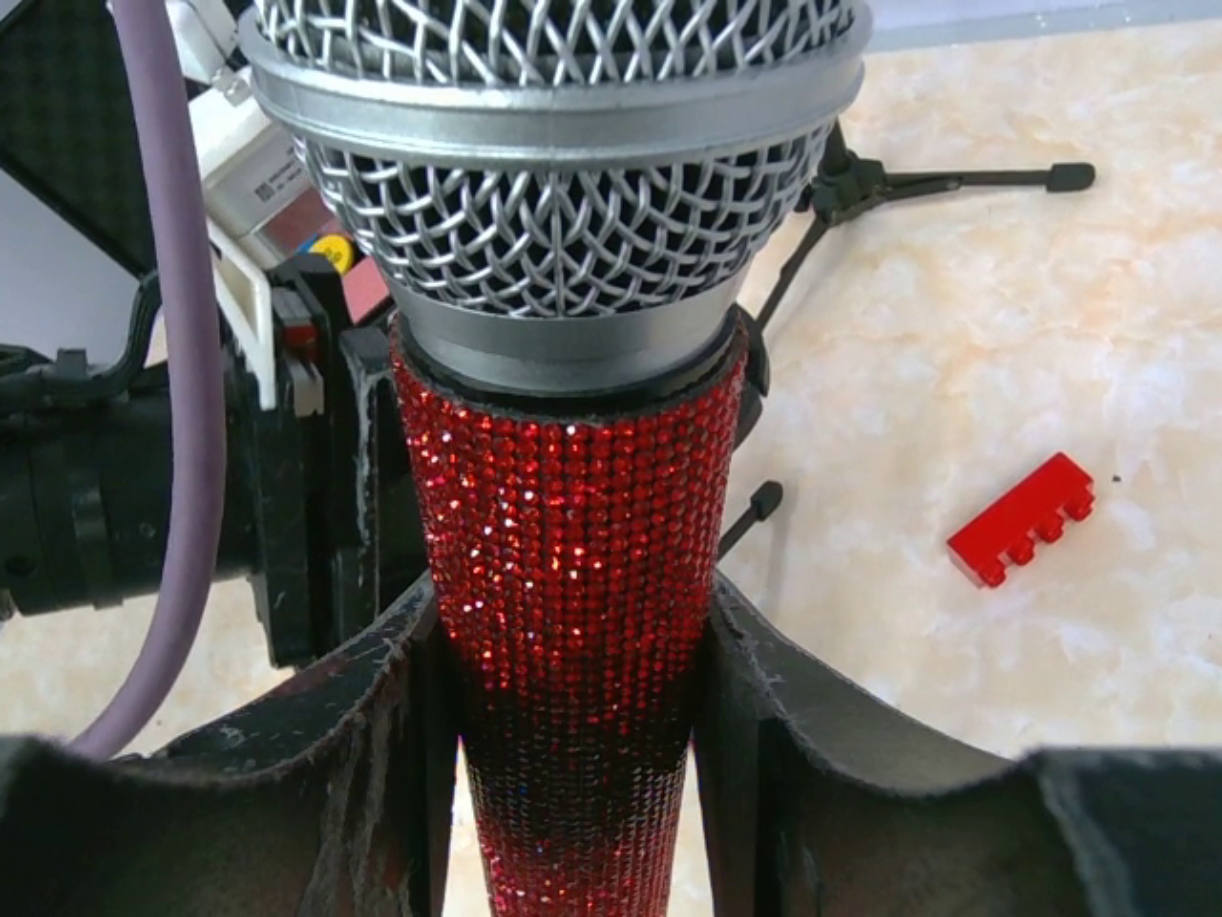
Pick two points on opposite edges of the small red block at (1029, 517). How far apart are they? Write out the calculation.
Real span ≈ 6.6 cm
Edge pixels: (964, 569), (1086, 474)
Span in pixels = sqrt((1086 - 964)^2 + (569 - 474)^2) = 155 px
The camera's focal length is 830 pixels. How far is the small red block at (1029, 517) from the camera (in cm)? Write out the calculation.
Depth = focal length * real span / span in pixels = 830 * 6.6 / 155 = 35.3 cm
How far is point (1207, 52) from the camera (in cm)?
43.5
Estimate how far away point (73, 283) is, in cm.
77.3
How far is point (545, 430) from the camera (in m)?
0.075
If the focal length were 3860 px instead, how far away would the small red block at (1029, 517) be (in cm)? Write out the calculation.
Depth = focal length * real span / span in pixels = 3860 * 6.6 / 155 = 164.4 cm
